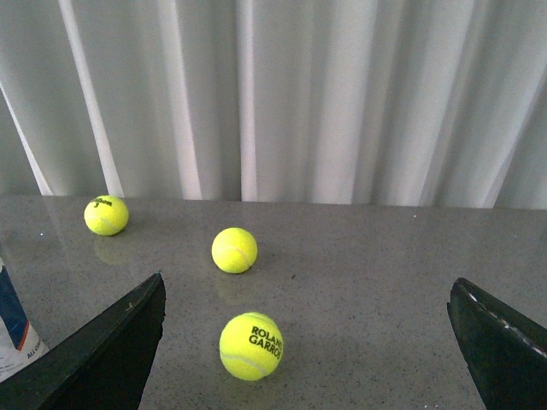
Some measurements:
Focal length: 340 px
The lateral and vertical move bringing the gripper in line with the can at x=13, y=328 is twenty-five centimetres left and eighteen centimetres down.
